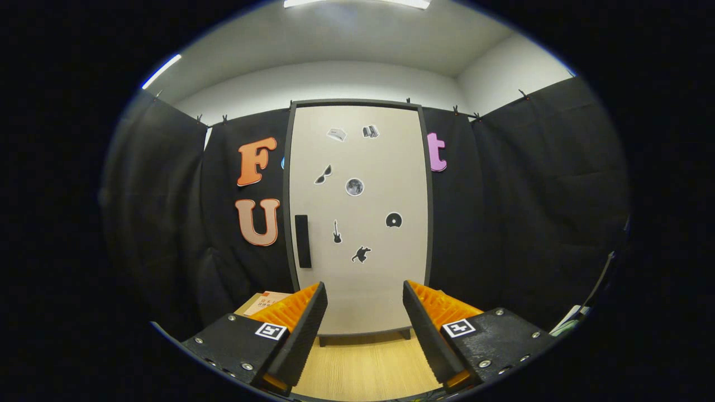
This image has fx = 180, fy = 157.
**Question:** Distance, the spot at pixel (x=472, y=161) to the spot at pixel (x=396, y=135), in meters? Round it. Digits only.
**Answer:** 0.90

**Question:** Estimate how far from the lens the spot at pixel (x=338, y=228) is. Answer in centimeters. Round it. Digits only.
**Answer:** 44

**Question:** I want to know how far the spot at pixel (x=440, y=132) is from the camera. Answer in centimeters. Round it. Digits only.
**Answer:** 104

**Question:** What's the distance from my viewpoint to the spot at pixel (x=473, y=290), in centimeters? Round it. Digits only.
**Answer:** 106

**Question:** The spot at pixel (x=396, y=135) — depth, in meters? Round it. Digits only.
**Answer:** 0.45

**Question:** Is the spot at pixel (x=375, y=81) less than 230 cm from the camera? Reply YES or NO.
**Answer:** YES

